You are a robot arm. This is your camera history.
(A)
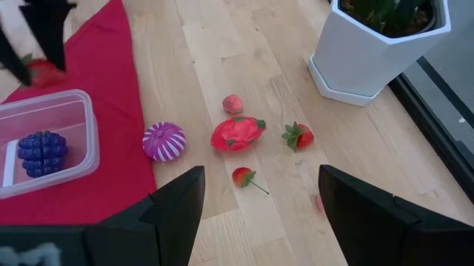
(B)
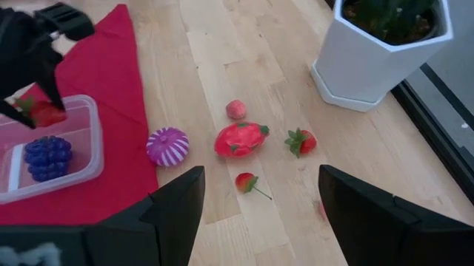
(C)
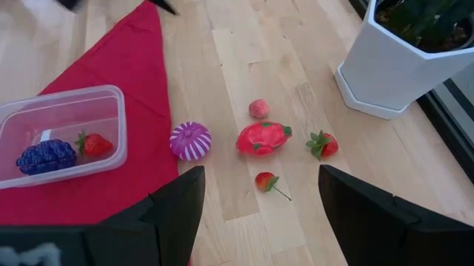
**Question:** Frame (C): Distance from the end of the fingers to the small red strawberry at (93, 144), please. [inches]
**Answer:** 11.6 inches

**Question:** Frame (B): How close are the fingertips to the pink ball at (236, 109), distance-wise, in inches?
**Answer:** 10.0 inches

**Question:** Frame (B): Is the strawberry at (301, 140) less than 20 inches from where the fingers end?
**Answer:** yep

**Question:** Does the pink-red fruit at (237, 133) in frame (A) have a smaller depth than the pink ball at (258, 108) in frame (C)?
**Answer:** yep

